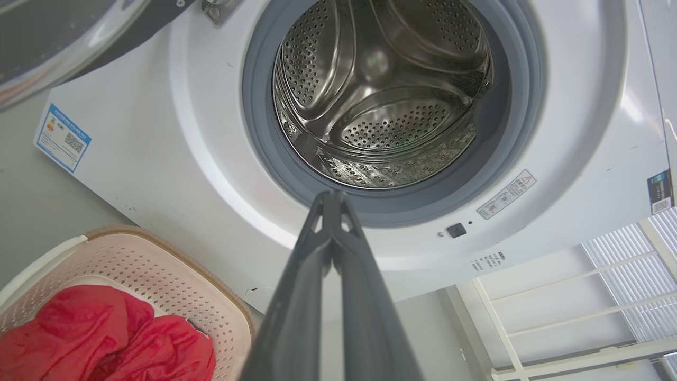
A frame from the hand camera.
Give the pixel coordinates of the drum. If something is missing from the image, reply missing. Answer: (x=381, y=96)
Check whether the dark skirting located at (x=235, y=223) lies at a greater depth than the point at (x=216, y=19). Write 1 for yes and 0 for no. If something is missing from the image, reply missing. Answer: missing
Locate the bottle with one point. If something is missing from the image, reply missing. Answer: missing
